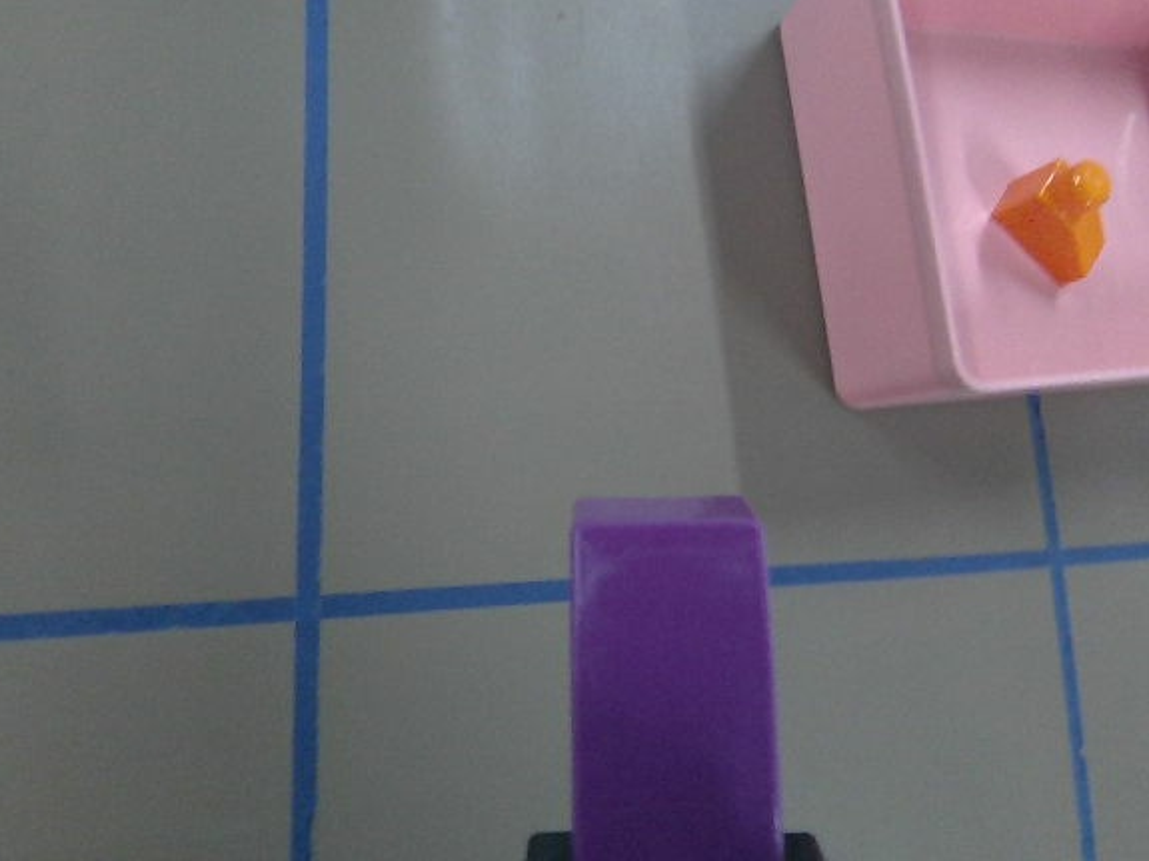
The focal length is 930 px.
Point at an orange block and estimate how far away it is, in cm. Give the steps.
Position in the image: (1050, 210)
Endpoints: (1026, 251), (1105, 172)
Span in the image = √((1105 - 1026)² + (251 - 172)²) = 112 px
Real span ≈ 6.0 cm
Distance = focal length × real span / span in the image = 930 × 6.0 / 112 = 49.8 cm
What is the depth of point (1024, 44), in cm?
58.4
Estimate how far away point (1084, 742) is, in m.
0.505
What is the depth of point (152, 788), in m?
0.355
